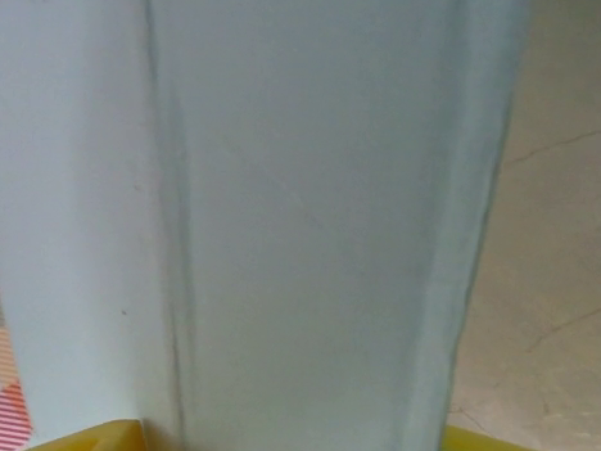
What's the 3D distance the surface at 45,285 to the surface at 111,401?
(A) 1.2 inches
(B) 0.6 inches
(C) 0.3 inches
(A)
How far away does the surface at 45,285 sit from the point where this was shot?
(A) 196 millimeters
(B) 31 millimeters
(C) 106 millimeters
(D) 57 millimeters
(C)
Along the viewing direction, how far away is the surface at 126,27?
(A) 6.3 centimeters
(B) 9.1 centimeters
(A)
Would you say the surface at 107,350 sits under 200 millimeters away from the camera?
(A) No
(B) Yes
(B)
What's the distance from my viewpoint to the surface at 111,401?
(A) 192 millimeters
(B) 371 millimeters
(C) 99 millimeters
(C)
